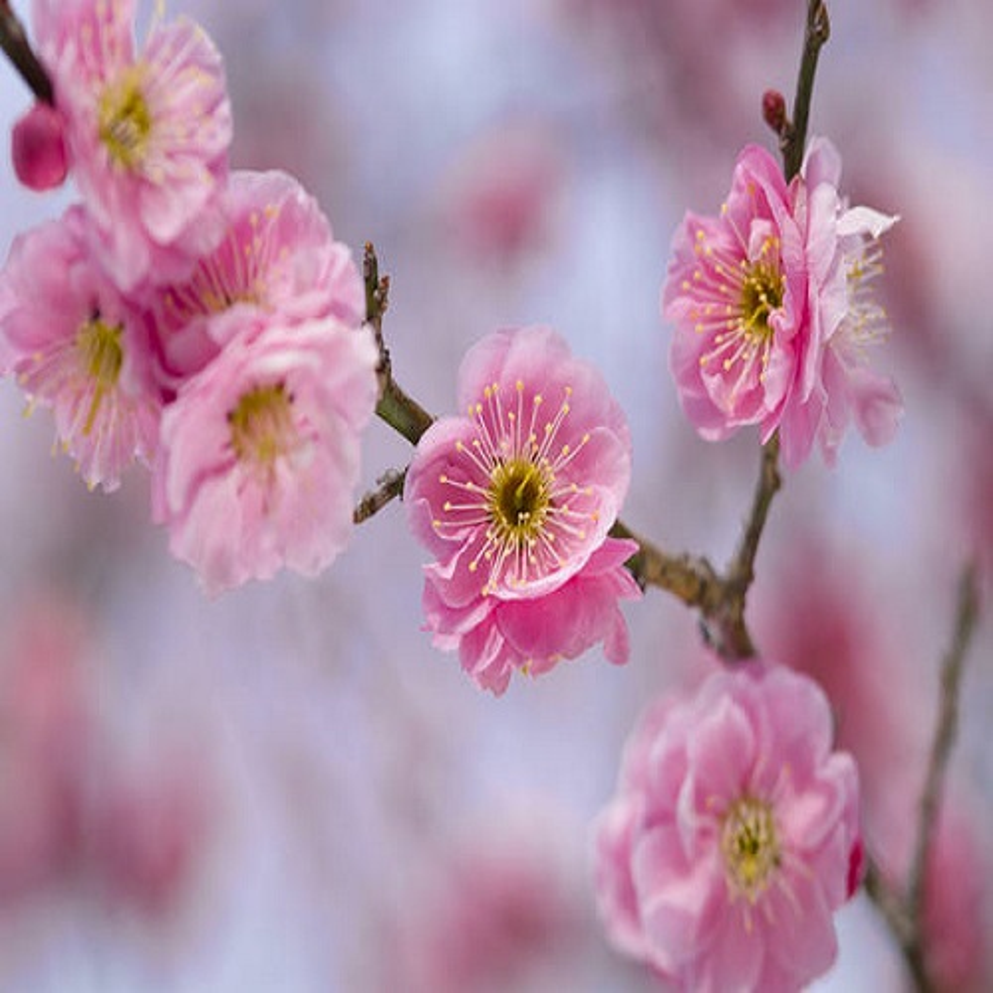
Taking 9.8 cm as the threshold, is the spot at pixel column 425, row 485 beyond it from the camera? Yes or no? Yes.
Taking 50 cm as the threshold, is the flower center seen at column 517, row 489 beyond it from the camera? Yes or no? No.
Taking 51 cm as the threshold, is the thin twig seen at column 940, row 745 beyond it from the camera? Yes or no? No.
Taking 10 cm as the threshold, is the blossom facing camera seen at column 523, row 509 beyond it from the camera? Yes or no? Yes.
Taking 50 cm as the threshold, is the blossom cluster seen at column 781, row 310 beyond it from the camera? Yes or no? No.
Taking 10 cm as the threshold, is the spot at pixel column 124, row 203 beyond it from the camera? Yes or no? Yes.
